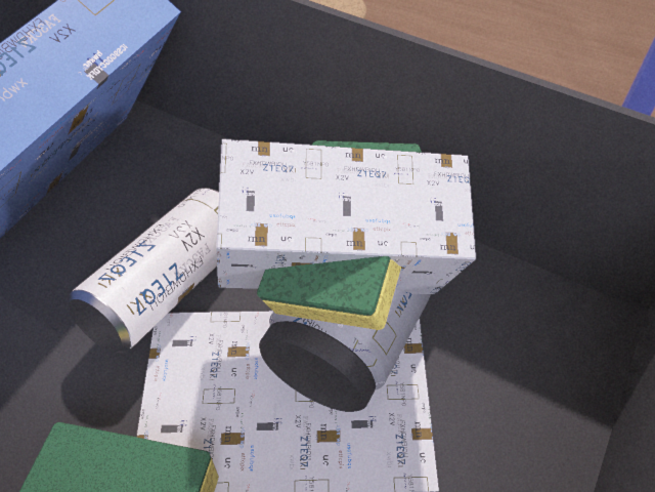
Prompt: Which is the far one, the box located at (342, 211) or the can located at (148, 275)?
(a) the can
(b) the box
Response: a

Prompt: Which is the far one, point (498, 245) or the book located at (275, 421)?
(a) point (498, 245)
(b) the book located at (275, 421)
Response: a

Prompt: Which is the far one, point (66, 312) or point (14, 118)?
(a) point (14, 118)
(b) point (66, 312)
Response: b

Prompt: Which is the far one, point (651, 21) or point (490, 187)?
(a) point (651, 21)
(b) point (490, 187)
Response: a

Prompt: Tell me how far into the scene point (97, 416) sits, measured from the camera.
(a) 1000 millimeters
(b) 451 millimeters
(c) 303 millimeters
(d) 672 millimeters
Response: b

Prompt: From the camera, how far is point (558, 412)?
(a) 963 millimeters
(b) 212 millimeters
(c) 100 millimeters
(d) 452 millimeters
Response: d

